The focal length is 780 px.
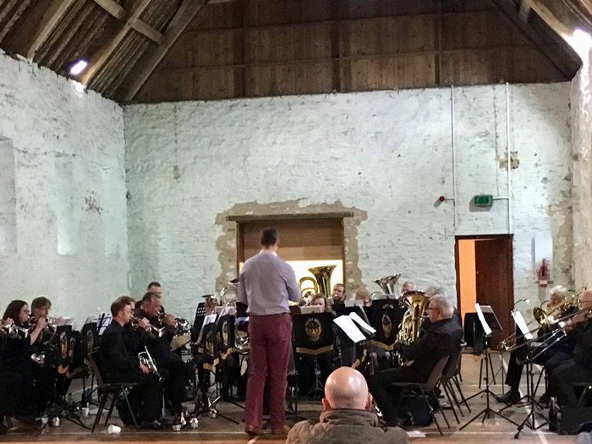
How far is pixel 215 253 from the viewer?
491 inches

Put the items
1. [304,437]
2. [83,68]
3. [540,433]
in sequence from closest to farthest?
[304,437] < [540,433] < [83,68]

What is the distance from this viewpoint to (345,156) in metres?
12.2

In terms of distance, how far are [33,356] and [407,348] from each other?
3428 millimetres

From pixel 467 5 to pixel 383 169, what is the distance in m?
2.82

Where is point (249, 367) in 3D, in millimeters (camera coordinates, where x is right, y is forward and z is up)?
(-379, 6280, -1175)

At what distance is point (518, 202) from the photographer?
11889 mm

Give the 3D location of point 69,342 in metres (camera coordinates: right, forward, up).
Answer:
(-1.98, 6.77, -1.06)

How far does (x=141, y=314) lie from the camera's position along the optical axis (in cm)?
752

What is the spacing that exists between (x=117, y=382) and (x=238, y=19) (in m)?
7.69

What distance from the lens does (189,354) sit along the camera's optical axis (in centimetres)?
857

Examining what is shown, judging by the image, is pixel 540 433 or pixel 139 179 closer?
pixel 540 433

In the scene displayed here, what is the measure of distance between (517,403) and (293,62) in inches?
276

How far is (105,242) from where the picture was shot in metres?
12.0

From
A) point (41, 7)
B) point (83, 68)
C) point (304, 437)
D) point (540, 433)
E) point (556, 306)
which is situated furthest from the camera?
point (83, 68)

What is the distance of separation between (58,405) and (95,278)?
4549 mm

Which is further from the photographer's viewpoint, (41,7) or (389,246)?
(389,246)

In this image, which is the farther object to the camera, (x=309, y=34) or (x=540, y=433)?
(x=309, y=34)

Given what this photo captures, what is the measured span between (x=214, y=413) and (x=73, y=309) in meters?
4.43

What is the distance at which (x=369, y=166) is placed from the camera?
39.9 ft

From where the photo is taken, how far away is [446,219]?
12.0 meters

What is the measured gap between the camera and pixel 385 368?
7293mm

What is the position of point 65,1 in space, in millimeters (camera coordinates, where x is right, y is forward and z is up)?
(-2779, 9336, 2662)
